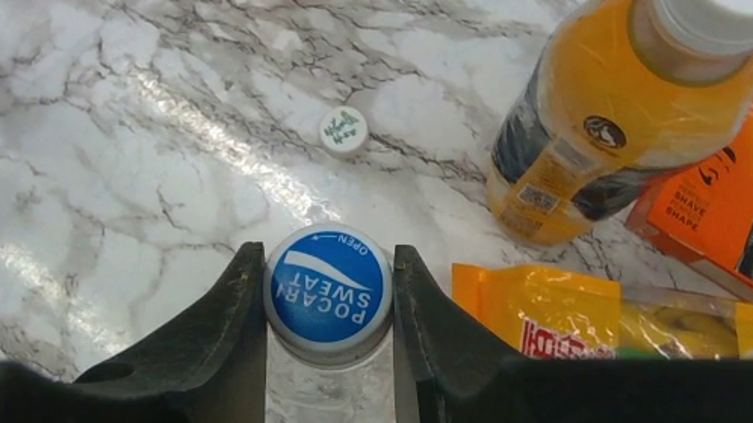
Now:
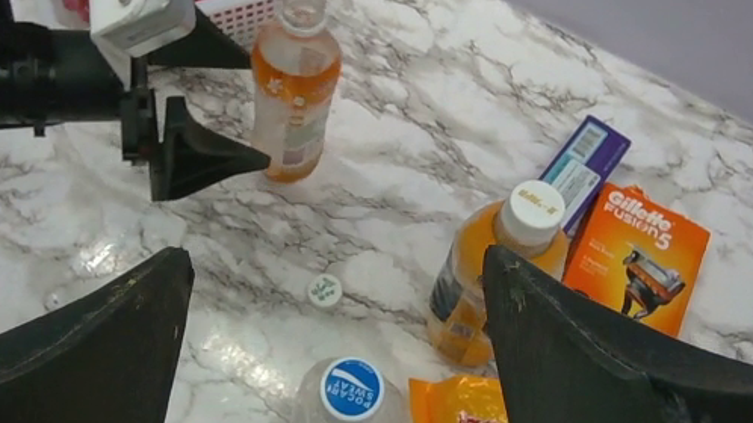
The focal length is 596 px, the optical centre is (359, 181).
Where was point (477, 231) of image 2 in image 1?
[593, 30]
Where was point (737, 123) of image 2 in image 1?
out of view
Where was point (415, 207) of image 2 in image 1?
[480, 15]
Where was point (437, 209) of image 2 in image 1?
[513, 18]
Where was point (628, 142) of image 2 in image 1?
out of view
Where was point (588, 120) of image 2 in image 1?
out of view
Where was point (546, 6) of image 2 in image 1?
out of view
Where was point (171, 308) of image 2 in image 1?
on the gripper
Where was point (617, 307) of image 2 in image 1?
out of view
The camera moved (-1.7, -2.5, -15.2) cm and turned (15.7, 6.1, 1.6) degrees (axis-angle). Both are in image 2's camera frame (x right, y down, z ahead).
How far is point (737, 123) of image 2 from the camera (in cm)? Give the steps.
In image 1: out of view, so can't triangulate
Estimated depth ≈ 61.9 cm
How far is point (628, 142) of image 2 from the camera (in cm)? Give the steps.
In image 1: out of view, so can't triangulate
Estimated depth ≈ 55.2 cm
